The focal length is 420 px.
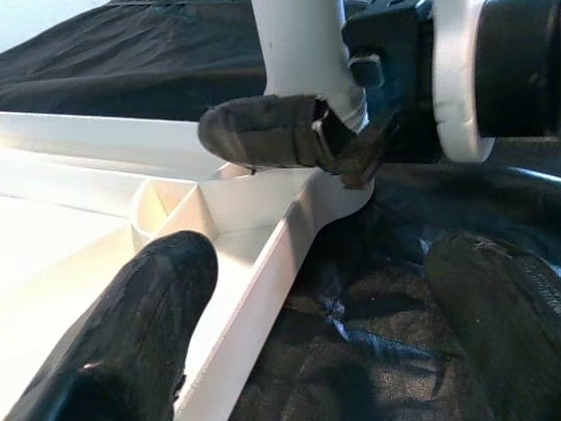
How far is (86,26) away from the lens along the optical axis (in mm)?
646

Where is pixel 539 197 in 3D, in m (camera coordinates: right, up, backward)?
(0.124, 0.006, -0.198)

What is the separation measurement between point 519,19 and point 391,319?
0.372 ft

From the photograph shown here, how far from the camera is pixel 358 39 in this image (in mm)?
135

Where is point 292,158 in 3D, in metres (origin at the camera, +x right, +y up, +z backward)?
(0.005, 0.019, -0.152)

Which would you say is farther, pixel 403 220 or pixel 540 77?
pixel 403 220

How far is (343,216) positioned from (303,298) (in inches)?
1.98

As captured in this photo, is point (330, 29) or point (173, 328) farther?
point (330, 29)

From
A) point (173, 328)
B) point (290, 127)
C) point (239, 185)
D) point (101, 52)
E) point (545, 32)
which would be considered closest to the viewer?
point (173, 328)

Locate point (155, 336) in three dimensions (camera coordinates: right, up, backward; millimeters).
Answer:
(-20, -20, -69)

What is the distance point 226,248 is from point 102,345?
0.149 meters

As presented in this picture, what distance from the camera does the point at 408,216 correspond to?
0.209m

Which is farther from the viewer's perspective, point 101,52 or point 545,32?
point 101,52

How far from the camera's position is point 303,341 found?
6.65 inches

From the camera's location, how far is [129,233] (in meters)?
0.198

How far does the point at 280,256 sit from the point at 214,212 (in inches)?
2.26

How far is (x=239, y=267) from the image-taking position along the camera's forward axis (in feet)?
0.653

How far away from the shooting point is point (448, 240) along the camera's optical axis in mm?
91

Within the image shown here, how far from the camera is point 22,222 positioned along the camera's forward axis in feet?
0.883

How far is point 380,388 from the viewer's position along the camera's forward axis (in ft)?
0.491

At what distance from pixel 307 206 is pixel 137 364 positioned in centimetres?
12.9

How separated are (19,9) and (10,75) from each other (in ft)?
0.610

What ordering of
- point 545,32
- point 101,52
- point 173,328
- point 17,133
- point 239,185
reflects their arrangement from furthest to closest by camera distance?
point 101,52 → point 17,133 → point 239,185 → point 545,32 → point 173,328
